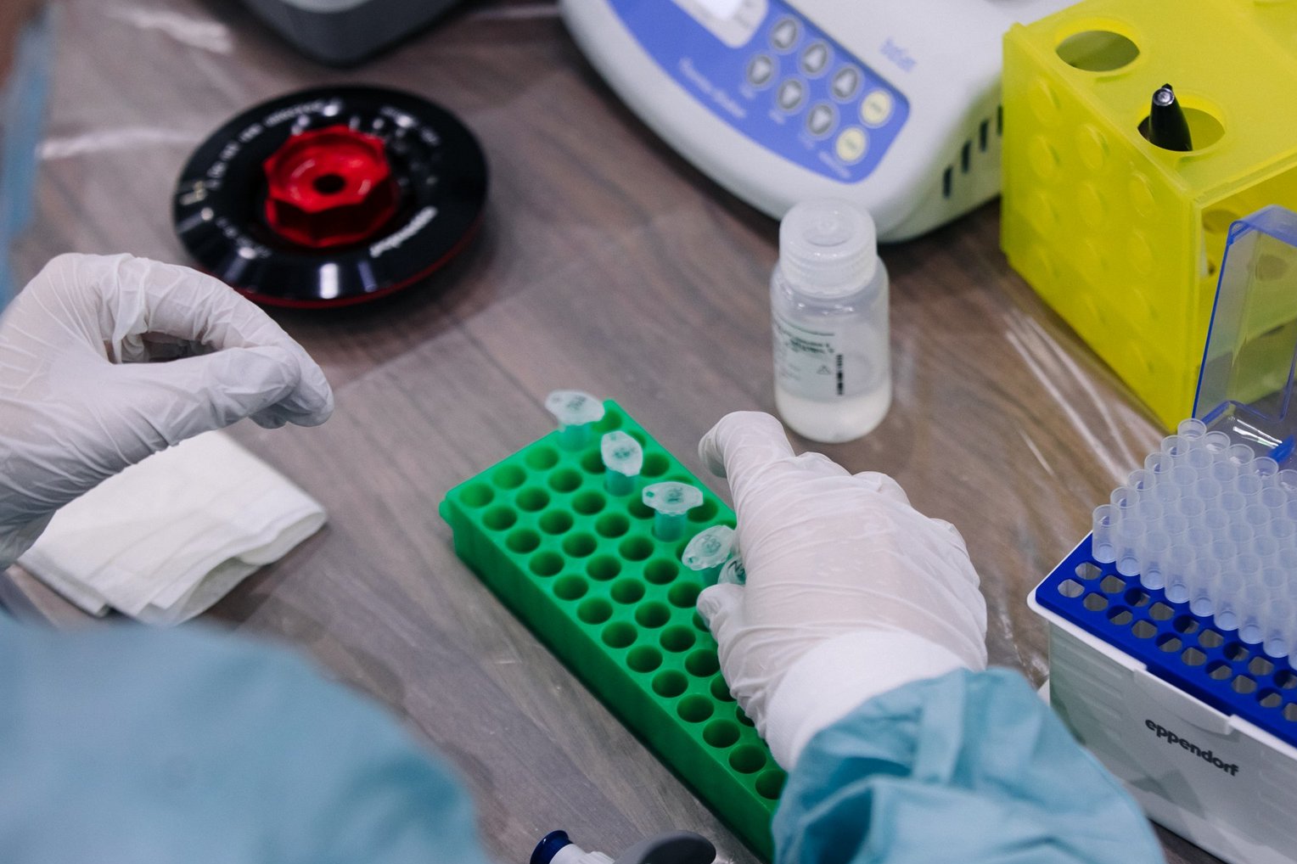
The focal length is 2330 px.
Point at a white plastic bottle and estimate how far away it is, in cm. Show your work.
Position in the image: (830, 323)
Edge pixels: (825, 199), (835, 440)
Span in the image = √((835 - 825)² + (440 - 199)²) = 241 px
Physical span ≈ 8.0 cm
Depth = focal length · physical span / span in the image = 2330 · 8.0 / 241 = 77.3 cm
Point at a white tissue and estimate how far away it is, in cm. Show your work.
Position in the image: (171, 530)
Edge pixels: (28, 569), (306, 495)
Span in the image = √((306 - 28)² + (569 - 495)²) = 288 px
Physical span ≈ 9.5 cm
Depth = focal length · physical span / span in the image = 2330 · 9.5 / 288 = 76.9 cm
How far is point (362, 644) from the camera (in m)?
0.757
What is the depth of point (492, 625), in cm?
76.1
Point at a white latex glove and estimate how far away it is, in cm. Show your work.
Position in the image: (832, 586)
Edge pixels: (747, 413), (880, 690)
Span in the image = √((880 - 747)² + (690 - 413)²) = 307 px
Physical span ≈ 9.0 cm
Depth = focal length · physical span / span in the image = 2330 · 9.0 / 307 = 68.3 cm
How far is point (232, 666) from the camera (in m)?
0.542
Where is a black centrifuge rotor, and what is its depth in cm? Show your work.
Position in the image: (331, 194)
Edge pixels: (175, 221), (485, 171)
Span in the image = √((485 - 175)² + (221 - 171)²) = 314 px
Physical span ≈ 11.5 cm
Depth = focal length · physical span / span in the image = 2330 · 11.5 / 314 = 85.3 cm
